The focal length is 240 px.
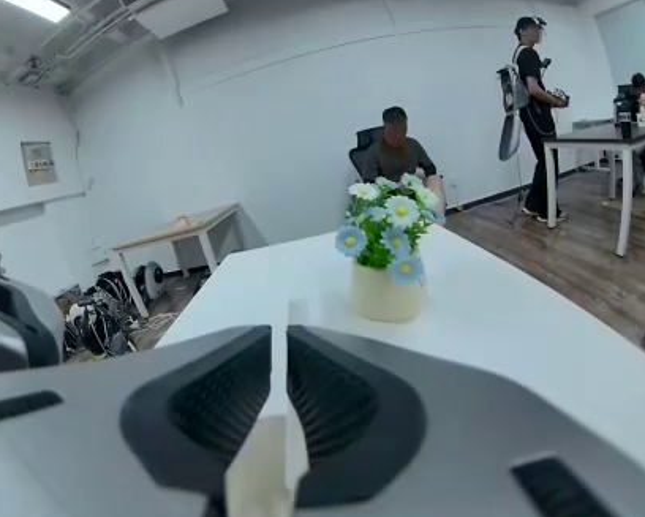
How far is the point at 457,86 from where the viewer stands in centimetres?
217.1

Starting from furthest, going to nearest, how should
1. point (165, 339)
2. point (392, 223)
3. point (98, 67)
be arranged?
point (98, 67) → point (165, 339) → point (392, 223)

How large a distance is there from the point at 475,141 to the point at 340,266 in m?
2.92

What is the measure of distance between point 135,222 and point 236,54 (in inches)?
93.60

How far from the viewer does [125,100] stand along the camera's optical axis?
1.83m

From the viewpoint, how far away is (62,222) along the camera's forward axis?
1.85 m

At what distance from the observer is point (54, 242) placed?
1759mm

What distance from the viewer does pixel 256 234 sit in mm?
2603

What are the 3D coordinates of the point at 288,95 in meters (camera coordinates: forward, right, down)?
(2.073, -0.300, -1.664)

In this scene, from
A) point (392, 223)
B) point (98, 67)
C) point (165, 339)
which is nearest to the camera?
point (392, 223)

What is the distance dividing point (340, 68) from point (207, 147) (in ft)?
5.52

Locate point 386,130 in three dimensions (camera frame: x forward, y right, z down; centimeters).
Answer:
(154.3, 48.5, -88.2)

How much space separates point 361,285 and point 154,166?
291.5cm

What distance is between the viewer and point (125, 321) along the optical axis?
1.80m

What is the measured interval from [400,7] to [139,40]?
10.149ft

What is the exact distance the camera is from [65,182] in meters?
1.83

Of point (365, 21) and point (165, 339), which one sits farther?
point (365, 21)

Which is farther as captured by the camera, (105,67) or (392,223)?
(105,67)

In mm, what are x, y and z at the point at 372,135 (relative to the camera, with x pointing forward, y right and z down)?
(1923, 470, -1053)

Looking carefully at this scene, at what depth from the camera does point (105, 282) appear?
186.9 centimetres

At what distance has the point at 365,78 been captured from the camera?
207.5 cm

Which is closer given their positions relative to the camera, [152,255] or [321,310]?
[321,310]

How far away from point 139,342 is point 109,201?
1993 millimetres
